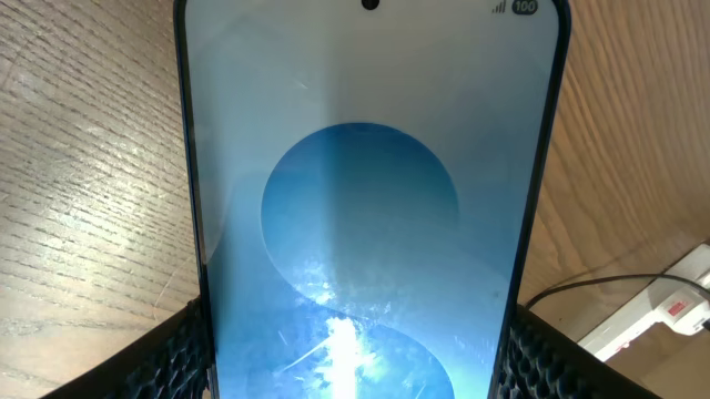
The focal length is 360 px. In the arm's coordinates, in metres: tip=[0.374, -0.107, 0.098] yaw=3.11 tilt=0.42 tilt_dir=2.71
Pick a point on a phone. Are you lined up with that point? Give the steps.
Phone: pixel (368, 104)
Going straight down, the gripper lands at: (354, 327)
Error right in the picture ~ 0.007 m
Error up in the picture ~ 0.056 m
Picture right, in the arm's axes = (cos(yaw), sin(yaw)) = (cos(3.11), sin(3.11)) = (-1.000, 0.032)
Picture up, in the arm's axes = (-sin(yaw), cos(yaw)) = (-0.032, -1.000)
Move = error right * picture right + error up * picture up = 0.007 * (-1.000, 0.032) + 0.056 * (-0.032, -1.000) = (-0.009, -0.056) m
Goal = tip + move = (0.374, -0.107) + (-0.009, -0.056) = (0.365, -0.163) m
Length of the move = sqrt((-0.009)**2 + (-0.056)**2) = 0.057 m
Lined up (within 0.02 m)? 0.057 >= 0.02, so no
